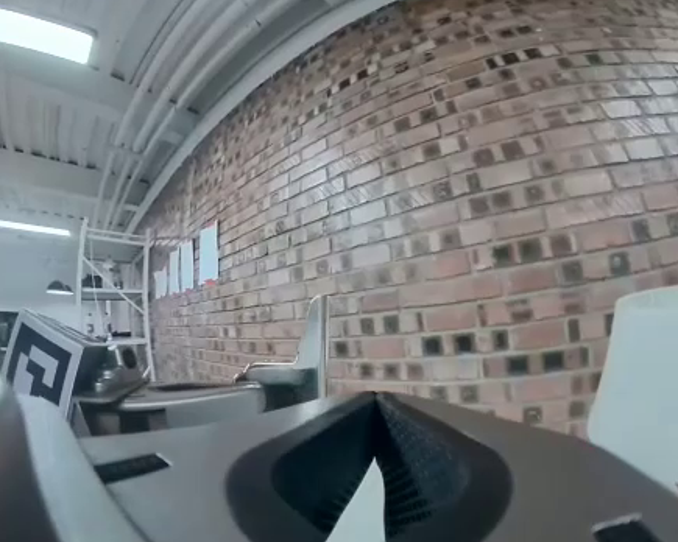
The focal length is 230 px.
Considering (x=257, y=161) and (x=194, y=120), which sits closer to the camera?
(x=257, y=161)

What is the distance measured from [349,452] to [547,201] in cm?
55.8

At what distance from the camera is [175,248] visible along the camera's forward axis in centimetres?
144.9

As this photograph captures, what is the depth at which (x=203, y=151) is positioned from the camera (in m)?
1.351

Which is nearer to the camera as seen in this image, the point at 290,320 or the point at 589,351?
the point at 589,351

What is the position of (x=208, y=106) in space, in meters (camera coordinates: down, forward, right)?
(-1.193, 1.463, -1.008)

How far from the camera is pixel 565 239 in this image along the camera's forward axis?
34.2 cm

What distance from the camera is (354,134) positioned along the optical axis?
0.666 meters

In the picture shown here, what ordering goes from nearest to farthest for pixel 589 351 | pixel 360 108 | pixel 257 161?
pixel 589 351
pixel 360 108
pixel 257 161

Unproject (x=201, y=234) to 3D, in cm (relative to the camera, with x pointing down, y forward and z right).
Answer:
(-19.0, 119.3, -73.3)

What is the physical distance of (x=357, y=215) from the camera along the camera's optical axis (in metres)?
0.636

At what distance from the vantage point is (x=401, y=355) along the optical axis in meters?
0.539

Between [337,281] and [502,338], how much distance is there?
441 millimetres

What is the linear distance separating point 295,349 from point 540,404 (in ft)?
2.229

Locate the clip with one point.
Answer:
(310, 338)

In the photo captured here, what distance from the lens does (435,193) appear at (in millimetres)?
512

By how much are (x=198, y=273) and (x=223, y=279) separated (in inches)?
11.15

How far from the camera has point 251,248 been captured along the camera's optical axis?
0.907 meters
